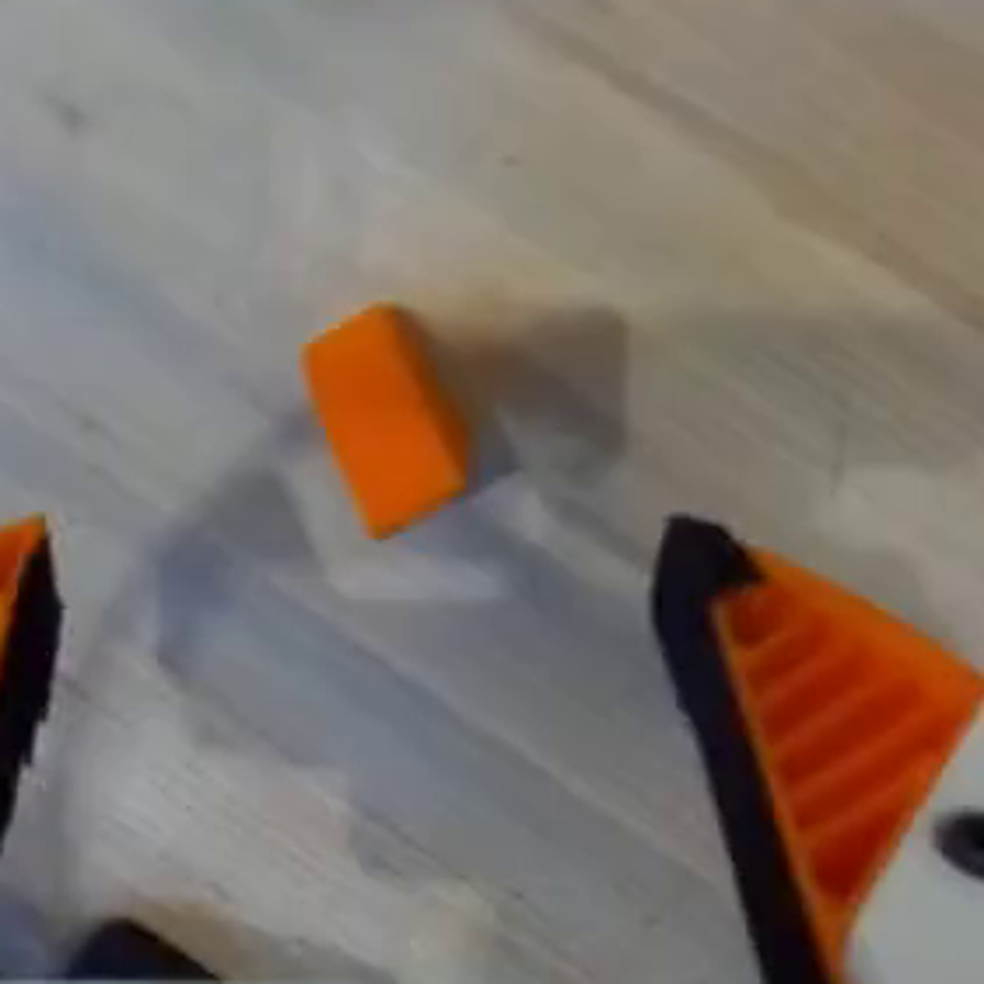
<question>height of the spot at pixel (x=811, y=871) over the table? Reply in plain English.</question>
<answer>Relative to the table, the height of the spot at pixel (x=811, y=871) is 19.3 cm.</answer>
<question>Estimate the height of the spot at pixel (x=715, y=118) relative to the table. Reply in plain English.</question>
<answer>The spot at pixel (x=715, y=118) is 0.0 cm above the table.</answer>
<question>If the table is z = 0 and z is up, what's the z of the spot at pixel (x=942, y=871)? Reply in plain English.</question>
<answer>Relative to the table, the height of the spot at pixel (x=942, y=871) is 19.8 cm.</answer>
